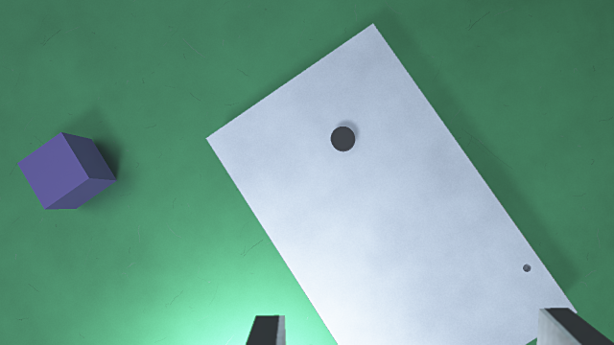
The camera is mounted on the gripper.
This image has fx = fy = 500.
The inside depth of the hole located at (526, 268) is 6 mm.
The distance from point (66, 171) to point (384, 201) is 199 mm.
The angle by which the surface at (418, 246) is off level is 0 degrees.
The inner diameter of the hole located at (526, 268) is 4 mm.
